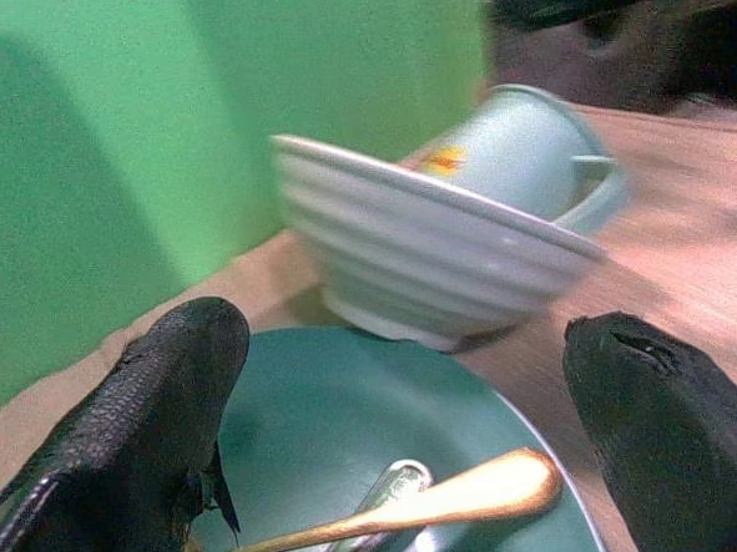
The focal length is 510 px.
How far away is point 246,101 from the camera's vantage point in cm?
34.2

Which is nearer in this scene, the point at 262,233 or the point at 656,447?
the point at 656,447

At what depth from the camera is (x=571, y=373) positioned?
9.9 centimetres

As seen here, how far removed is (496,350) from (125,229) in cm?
24.1

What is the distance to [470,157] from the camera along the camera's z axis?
23.3 cm

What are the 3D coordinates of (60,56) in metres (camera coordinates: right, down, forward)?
(-0.167, -0.119, 0.274)

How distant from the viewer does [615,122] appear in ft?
1.277

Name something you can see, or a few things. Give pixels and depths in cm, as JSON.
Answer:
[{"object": "gold spoon", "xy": [452, 497], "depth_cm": 16.8}, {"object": "silver utensil", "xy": [370, 546], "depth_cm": 17.8}]

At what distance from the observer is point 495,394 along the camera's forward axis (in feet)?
0.633

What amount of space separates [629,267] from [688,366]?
222 millimetres

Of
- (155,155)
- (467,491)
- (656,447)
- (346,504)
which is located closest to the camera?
(656,447)

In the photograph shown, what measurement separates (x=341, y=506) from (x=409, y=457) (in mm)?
33

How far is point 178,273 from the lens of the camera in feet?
1.172

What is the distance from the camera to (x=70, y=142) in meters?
0.291

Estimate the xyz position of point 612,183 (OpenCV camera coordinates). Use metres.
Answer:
(0.101, -0.038, 0.212)

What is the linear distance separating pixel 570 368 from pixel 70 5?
1.004 ft

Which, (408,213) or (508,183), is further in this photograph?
(508,183)

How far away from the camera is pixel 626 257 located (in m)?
0.282
